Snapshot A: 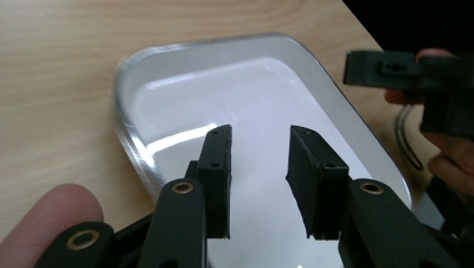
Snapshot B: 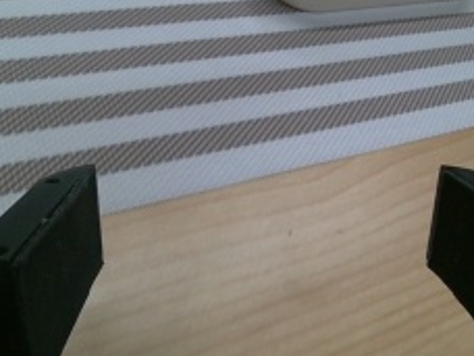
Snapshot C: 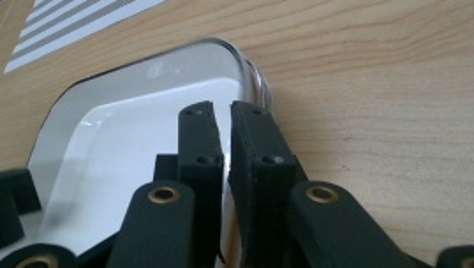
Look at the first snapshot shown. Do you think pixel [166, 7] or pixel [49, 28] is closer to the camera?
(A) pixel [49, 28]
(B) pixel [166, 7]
A

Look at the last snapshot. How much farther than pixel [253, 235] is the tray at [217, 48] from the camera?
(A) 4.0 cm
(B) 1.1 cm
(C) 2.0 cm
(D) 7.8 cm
D

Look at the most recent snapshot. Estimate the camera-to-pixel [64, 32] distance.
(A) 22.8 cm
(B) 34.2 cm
B

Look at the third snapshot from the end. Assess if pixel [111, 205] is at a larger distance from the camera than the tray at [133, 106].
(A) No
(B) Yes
A

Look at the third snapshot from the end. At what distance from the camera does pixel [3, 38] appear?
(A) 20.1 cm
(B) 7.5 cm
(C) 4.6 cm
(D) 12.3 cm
D

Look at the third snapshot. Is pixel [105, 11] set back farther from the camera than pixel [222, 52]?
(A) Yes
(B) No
A

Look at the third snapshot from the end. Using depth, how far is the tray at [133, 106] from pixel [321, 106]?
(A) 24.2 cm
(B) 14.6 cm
B

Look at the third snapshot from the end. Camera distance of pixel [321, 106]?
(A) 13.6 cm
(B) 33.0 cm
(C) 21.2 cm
C

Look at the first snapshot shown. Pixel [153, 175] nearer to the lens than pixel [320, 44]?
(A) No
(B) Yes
B

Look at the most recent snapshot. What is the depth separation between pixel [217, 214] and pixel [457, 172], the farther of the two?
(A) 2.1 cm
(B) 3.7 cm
B

